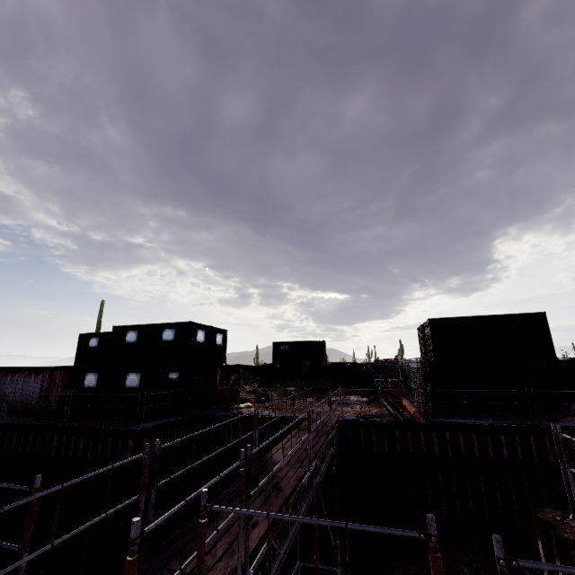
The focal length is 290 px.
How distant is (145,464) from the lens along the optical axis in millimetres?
3996

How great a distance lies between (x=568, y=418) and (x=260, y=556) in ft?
51.8

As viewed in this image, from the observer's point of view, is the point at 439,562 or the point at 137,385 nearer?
the point at 439,562

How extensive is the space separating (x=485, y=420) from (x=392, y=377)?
20.5 metres

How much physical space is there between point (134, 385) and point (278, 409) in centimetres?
777

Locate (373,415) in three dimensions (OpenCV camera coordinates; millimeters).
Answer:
(4190, 6252, 14039)

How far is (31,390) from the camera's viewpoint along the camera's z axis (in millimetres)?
16953

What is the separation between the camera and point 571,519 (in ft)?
15.2

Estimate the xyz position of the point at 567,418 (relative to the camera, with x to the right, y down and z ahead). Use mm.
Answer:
(12487, 5833, 12828)

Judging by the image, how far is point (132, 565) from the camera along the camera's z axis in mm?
1954

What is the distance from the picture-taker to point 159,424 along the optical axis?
1288cm

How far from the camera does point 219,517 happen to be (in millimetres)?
4785

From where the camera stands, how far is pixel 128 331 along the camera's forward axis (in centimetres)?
1916

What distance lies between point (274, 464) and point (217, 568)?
3933 mm

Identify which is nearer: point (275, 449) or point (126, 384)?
point (275, 449)

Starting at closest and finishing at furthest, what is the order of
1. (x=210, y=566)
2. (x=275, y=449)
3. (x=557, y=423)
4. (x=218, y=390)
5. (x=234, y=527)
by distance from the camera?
1. (x=210, y=566)
2. (x=234, y=527)
3. (x=275, y=449)
4. (x=557, y=423)
5. (x=218, y=390)

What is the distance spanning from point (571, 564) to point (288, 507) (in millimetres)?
4185

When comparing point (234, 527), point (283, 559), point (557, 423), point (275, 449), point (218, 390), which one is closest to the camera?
point (234, 527)

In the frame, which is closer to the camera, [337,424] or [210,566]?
[210,566]

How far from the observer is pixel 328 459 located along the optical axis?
32.2 feet

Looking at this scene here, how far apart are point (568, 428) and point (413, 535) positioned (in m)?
14.1

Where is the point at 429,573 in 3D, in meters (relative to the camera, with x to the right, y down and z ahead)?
(5.27, 10.59, 10.64)

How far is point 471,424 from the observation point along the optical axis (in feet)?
39.3
